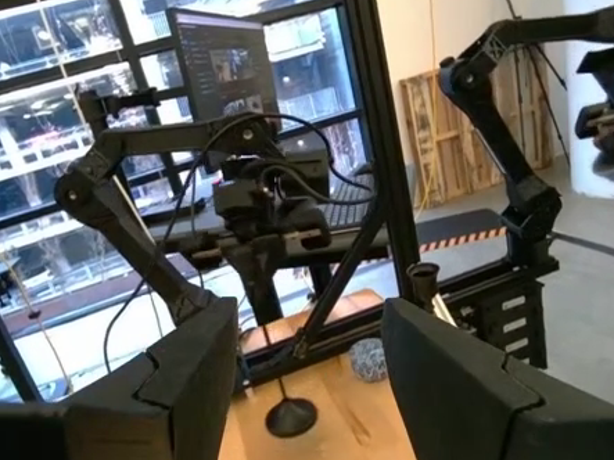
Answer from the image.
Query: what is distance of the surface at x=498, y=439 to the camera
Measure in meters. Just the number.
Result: 0.06
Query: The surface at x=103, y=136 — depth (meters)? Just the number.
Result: 0.58
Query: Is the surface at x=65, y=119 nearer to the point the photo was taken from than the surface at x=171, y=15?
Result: No.
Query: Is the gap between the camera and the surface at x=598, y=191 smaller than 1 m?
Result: No.
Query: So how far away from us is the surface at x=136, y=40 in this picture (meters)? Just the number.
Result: 3.11
